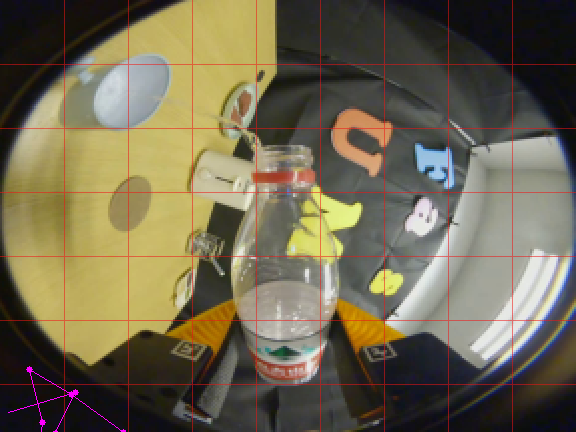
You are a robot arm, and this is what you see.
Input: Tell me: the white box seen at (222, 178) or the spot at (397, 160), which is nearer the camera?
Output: The white box seen at (222, 178), I think.
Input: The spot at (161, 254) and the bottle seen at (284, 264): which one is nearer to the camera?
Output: the bottle seen at (284, 264)
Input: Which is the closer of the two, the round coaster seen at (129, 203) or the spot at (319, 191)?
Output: The round coaster seen at (129, 203) is closer.
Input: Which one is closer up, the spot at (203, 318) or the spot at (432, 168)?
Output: Should be the spot at (203, 318).
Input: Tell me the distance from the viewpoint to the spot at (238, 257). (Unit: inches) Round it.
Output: Close to 4 inches.
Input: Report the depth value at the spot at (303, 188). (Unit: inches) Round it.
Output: 4 inches, roughly.
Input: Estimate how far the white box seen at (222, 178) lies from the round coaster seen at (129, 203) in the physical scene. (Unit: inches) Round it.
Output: roughly 9 inches
